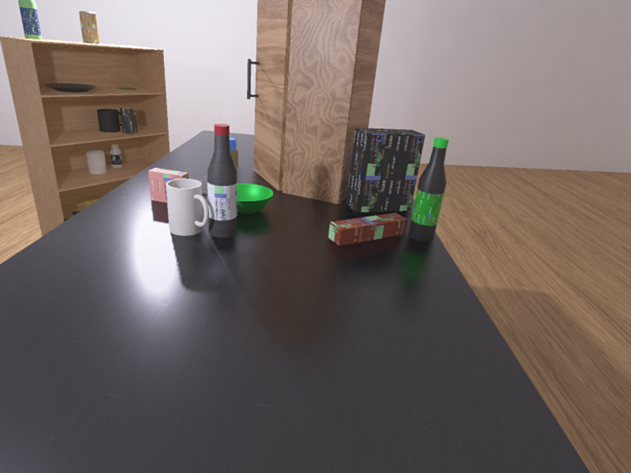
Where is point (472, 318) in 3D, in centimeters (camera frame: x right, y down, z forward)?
(25.9, 13.6, 66.5)

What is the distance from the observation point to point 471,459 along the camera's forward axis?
42.5 cm

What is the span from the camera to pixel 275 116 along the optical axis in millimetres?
1124

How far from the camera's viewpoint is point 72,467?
15.03 inches

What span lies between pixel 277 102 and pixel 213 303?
0.665 m

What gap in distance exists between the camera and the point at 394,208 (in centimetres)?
110.3

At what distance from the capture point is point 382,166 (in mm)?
1037

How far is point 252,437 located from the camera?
428 mm

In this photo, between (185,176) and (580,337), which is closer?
(185,176)

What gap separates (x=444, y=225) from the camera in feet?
9.001

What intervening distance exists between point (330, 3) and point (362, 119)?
31.4cm

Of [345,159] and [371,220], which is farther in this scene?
[345,159]

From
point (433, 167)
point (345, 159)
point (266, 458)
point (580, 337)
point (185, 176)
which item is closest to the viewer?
point (266, 458)

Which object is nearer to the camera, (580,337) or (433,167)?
(433,167)

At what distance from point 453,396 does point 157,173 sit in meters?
0.823

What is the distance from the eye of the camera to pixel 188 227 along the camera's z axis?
85.1cm

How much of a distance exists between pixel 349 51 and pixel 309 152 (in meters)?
0.269

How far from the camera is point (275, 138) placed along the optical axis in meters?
1.143

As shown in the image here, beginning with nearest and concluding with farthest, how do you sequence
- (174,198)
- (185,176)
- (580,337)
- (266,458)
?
(266,458) → (174,198) → (185,176) → (580,337)

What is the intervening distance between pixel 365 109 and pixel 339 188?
25.4 centimetres

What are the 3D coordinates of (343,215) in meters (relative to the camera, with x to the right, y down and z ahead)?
(0.072, -0.054, 1.043)

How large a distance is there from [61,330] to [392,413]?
45.2 cm

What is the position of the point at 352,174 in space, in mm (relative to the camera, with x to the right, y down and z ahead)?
(98, -166, 1078)
